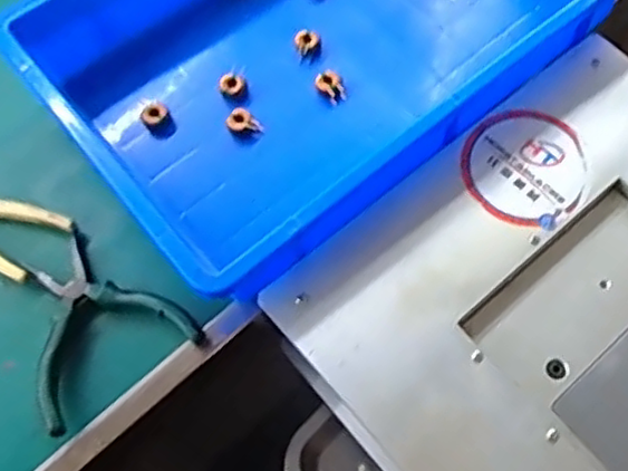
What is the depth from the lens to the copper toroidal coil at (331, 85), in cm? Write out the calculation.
Edges: (318, 73), (344, 99)
Physical size across the view ≈ 3.0 cm
Size in the image = sqrt((344 - 318)^2 + (99 - 73)^2) = 37 px
Focal length ≈ 730 px
Distance from the camera = focal length * physical size / size in the image = 730 * 3.0 / 37 = 59.2 cm
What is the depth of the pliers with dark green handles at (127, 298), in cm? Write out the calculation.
Edges: (45, 428), (201, 328)
Physical size across the view ≈ 13.0 cm
Size in the image = sqrt((201 - 45)^2 + (428 - 328)^2) = 185 px
Distance from the camera = focal length * physical size / size in the image = 730 * 13.0 / 185 = 51.3 cm
